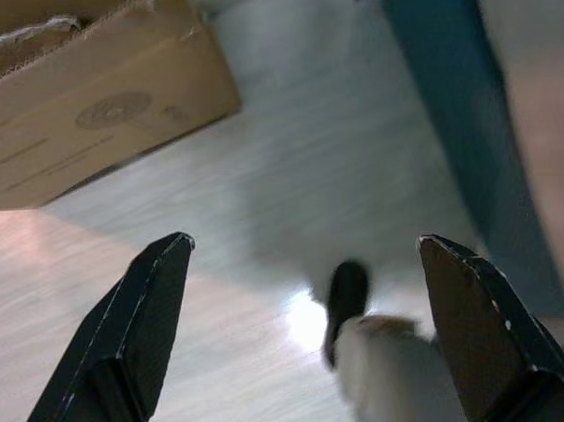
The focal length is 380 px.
[INFO] the spot at (513, 327) observed depth: 7 centimeters
[INFO] the pale floor at (259, 169) depth: 64 centimeters
[INFO] farther target (the spot at (512, 365), the spot at (141, 232)): the spot at (141, 232)
[INFO] nearer the camera, the spot at (244, 243) or the spot at (118, 109): the spot at (118, 109)
[INFO] distance from camera to the spot at (3, 263): 65 centimeters
[INFO] the spot at (146, 270) camera depth: 8 centimeters
[INFO] Distance (the pale floor at (259, 169), the spot at (3, 263)): 47 centimeters
[INFO] direct distance the spot at (244, 243)–the spot at (118, 109): 30 centimeters
